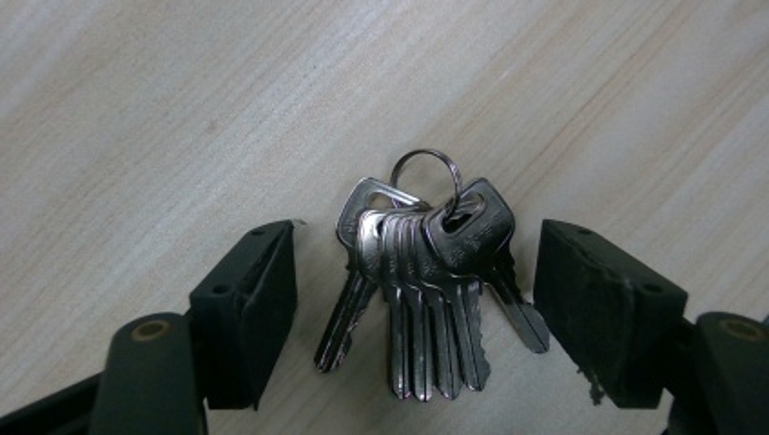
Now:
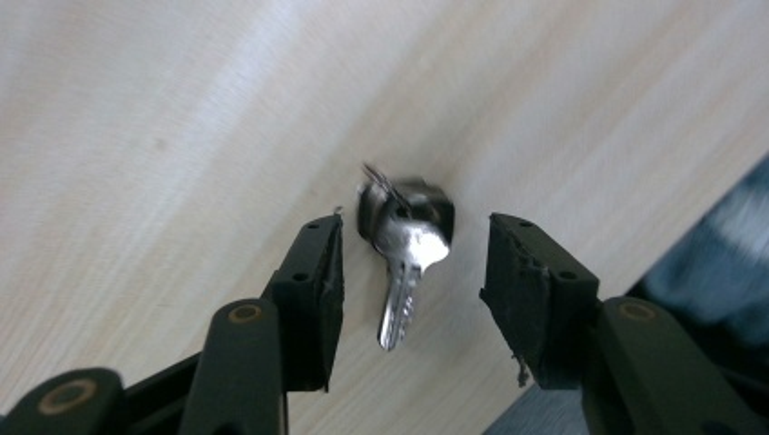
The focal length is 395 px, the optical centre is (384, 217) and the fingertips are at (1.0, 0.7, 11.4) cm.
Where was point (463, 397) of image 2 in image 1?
out of view
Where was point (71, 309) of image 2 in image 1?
[53, 312]
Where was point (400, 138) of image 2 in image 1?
[476, 148]
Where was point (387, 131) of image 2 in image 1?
[461, 138]
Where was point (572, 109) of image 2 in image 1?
[658, 136]
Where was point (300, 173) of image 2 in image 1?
[361, 173]
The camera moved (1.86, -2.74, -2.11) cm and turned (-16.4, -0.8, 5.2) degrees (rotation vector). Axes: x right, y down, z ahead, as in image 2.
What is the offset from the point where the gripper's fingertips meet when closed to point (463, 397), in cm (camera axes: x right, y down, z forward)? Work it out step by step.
Match in image 1: out of view, so can't triangulate
Depth by eye ~ 14.6 cm
Right of the camera = (x - centre x) * depth / focal length = (463 - 384) * 14.6 / 395 = 2.9 cm
Down from the camera = (y - centre y) * depth / focal length = (397 - 217) * 14.6 / 395 = 6.7 cm
Offset = (right, down, depth) - fingertips = (2.9, 6.7, 14.6) - (1.0, 0.7, 11.4) = (1.9, 6.0, 3.2) cm
Between the fingers? no
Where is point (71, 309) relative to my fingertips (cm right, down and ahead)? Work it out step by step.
Match in image 1: (53, 312)
Lens distortion: small
With the camera's turn undone = (53, 312) rotated by (16.4, 0.8, -5.2) degrees = (78, 225)
Parallax in y = 225 - 309 = -84 px
Pixels from centre = 225 - 217 = 8 px
Depth = (focal length * move down - pixels from centre * move ahead) / parallax = (395 * (-2.74) - 8 * (-2.11)) / (-84) = (-1082.3 - (-16.88)) / (-84) = -1065.42 / (-84) = 12.7 cm
Right of the camera = (x - centre x) * depth / focal length = (71 - 384) * 12.7 / 395 = -10.1 cm
Down from the camera = (y - centre y) * depth / focal length = (309 - 217) * 12.7 / 395 = 3.0 cm
Offset = (right, down, depth) - fingertips = (-10.1, 3.0, 12.7) - (1.0, 0.7, 11.4) = (-11.1, 2.3, 1.3) cm
Between the fingers? no
